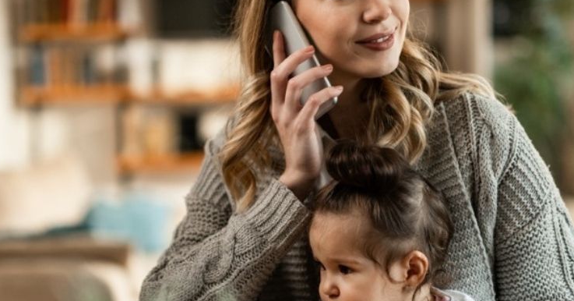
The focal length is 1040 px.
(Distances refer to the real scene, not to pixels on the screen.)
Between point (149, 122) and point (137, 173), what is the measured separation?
360 mm

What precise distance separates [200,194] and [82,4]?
5.02 metres

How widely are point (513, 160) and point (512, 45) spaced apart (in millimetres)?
6230

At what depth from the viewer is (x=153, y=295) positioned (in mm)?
1524

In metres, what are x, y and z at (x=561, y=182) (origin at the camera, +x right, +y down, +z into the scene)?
(2.03, 0.23, 7.71)

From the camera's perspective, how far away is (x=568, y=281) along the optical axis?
1.42 m

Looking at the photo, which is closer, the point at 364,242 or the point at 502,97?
the point at 364,242

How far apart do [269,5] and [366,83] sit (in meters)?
0.19

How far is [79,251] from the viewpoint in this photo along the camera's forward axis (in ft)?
13.2

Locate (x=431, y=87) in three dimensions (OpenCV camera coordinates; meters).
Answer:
(0.22, -0.09, 1.57)

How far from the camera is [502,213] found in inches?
58.0

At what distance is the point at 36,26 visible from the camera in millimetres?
6459

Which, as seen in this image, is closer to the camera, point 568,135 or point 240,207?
point 240,207

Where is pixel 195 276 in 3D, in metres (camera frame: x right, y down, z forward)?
(-0.13, 0.18, 1.46)

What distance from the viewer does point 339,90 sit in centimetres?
139

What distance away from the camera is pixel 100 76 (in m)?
6.60

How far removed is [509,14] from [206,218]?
247 inches

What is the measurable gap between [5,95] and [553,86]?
367cm

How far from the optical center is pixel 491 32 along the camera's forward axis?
7608mm

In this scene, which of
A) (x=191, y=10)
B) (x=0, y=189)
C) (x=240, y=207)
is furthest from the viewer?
(x=191, y=10)

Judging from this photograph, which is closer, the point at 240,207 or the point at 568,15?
the point at 240,207

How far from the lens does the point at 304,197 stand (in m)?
1.43

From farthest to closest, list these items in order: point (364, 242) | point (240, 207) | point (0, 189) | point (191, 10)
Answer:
point (191, 10)
point (0, 189)
point (240, 207)
point (364, 242)
